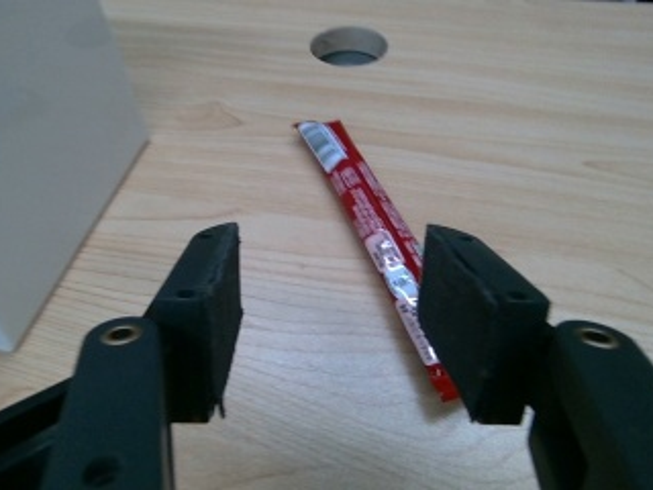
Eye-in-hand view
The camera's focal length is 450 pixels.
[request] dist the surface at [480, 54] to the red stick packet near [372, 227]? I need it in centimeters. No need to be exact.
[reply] 17 cm
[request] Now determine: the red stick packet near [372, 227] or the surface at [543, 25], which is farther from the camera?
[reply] The surface at [543, 25]
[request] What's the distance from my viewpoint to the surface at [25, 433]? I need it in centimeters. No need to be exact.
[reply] 6 cm
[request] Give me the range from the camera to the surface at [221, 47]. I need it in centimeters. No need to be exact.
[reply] 29 cm
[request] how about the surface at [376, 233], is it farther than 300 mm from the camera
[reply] No
